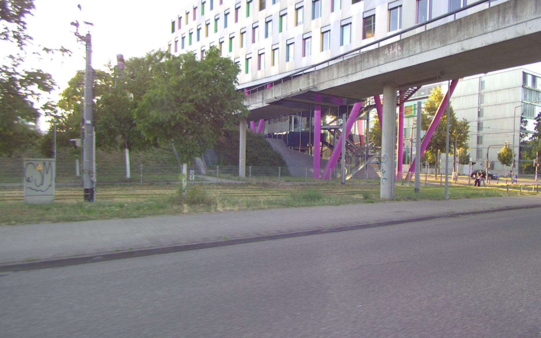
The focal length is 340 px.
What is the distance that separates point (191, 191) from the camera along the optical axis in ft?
42.4

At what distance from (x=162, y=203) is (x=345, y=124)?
26401 mm

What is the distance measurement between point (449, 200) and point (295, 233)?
1202 cm

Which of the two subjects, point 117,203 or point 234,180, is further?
point 234,180

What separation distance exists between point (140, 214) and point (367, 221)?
6390 mm

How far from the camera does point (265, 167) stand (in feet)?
126

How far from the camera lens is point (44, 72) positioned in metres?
9.96

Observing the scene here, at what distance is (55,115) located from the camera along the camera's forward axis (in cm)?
1002

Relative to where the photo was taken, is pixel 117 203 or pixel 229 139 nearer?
pixel 117 203

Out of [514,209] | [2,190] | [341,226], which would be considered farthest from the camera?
[2,190]

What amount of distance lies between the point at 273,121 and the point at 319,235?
1615 inches

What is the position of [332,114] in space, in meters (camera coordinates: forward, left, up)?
(40.30, -7.40, 6.24)

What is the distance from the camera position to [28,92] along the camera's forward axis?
1064 centimetres

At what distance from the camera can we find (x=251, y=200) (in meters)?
13.3

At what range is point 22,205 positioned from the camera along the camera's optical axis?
1087 cm

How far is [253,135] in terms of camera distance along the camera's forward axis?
43.5 meters

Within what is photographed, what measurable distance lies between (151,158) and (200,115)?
944 inches

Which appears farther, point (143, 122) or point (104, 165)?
point (104, 165)

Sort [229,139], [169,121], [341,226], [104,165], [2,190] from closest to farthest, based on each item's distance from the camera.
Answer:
[341,226] < [169,121] < [2,190] < [104,165] < [229,139]

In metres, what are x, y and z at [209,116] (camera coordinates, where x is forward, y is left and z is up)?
(13.47, 2.35, 1.96)

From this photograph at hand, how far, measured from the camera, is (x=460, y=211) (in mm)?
13543

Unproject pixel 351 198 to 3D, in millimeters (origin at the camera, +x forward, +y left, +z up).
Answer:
(15395, -3702, -1311)

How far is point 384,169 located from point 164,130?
11.3m
